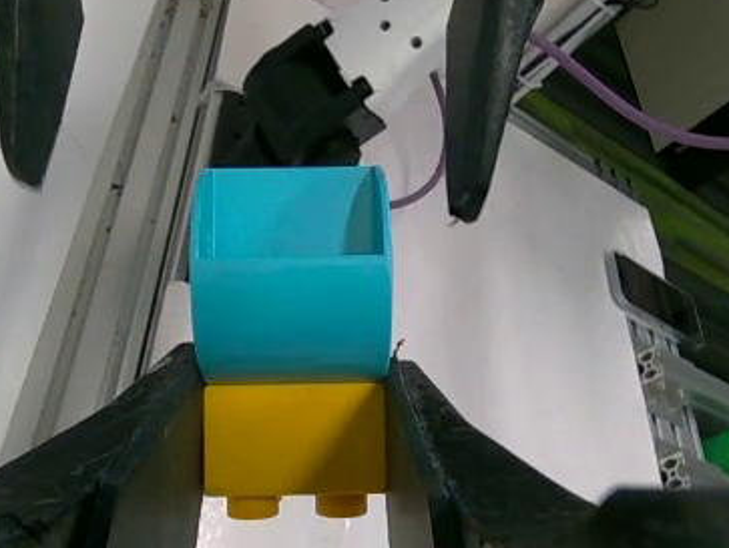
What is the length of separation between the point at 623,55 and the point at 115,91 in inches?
145.21

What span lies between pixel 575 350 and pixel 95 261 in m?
0.474

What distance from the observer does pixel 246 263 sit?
124 millimetres

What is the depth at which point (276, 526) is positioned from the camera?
0.475m

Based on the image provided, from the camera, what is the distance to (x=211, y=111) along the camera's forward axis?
2.091 feet

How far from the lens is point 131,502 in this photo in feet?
0.294

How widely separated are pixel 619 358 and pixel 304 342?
742 mm

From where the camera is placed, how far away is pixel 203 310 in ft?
0.410

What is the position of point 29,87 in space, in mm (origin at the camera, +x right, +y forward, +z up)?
(-60, 139, 34)

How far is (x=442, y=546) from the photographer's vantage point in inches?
3.01

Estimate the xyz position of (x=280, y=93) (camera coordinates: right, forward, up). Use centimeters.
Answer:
(-5.4, 49.9, 11.4)

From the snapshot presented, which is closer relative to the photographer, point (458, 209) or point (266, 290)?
point (266, 290)

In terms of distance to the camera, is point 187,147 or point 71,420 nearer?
point 71,420

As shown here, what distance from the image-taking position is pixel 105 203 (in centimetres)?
53.4

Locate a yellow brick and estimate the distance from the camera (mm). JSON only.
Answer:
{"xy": [294, 438], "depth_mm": 134}

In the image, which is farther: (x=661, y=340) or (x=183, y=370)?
(x=661, y=340)

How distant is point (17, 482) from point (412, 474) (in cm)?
4.6

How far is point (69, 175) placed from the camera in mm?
519

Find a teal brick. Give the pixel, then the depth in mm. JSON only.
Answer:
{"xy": [288, 288], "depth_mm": 126}
